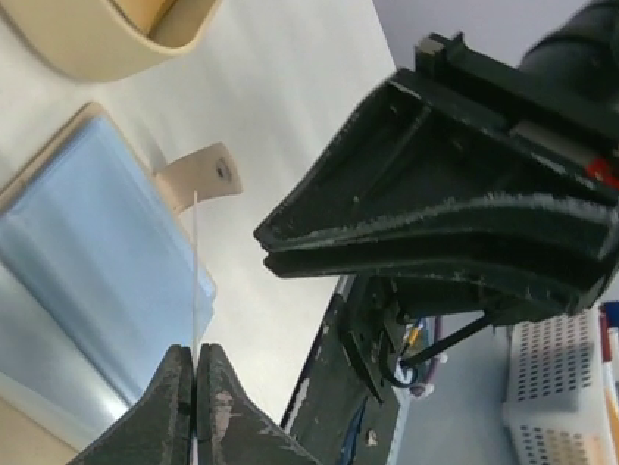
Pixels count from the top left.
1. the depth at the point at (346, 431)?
Somewhere near 15.4 in.
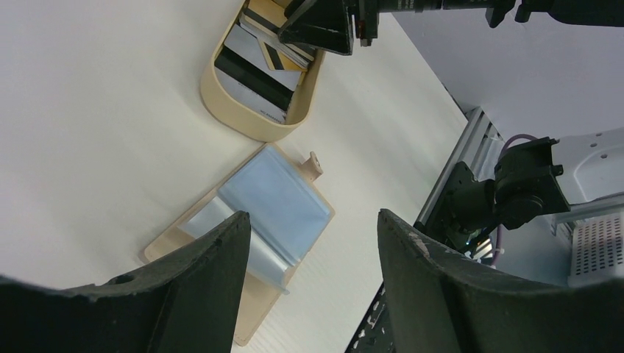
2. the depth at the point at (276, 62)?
Somewhere near 13.4 in.
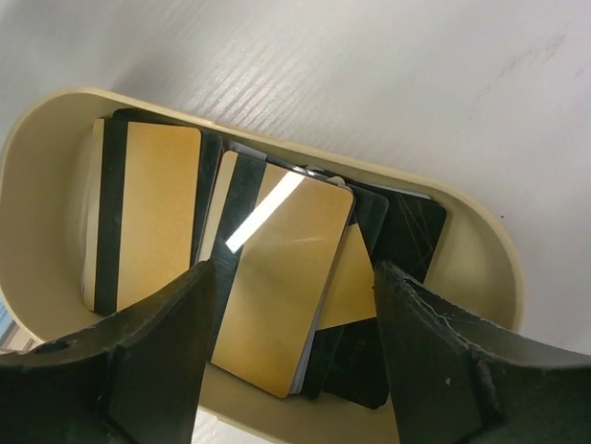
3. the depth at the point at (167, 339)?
Somewhere near 3.7 in.
